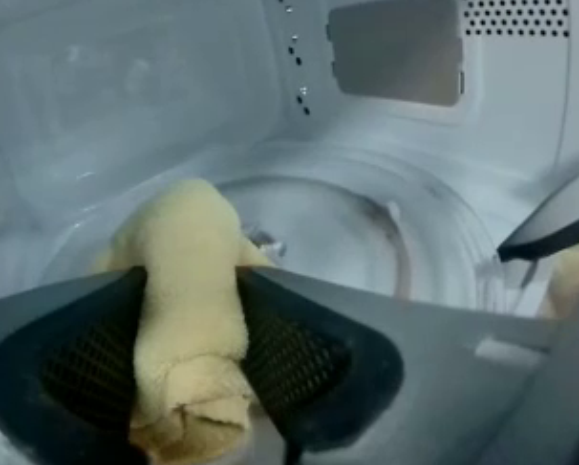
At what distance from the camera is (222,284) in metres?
0.102

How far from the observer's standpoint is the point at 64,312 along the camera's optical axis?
61 millimetres

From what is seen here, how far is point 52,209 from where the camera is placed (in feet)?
0.636

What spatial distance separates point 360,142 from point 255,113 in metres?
0.113

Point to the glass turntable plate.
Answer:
(392, 242)

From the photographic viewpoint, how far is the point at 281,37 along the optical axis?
0.784 ft

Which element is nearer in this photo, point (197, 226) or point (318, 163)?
point (197, 226)

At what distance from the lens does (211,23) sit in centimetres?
20.6

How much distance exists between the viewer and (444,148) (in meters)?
0.193

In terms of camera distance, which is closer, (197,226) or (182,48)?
(197,226)

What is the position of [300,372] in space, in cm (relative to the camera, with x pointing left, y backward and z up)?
(-0.5, -8.8, -4.0)

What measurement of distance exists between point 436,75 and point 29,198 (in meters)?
0.317

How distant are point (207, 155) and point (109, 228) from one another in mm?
118

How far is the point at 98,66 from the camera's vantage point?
0.166 m

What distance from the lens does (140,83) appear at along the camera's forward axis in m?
0.197

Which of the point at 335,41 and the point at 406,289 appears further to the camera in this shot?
the point at 335,41

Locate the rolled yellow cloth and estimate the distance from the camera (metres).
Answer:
[188, 314], 0.094 metres

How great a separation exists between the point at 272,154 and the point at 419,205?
0.132 meters

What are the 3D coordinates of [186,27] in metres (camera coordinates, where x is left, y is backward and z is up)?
(0.081, -0.195, 0.174)
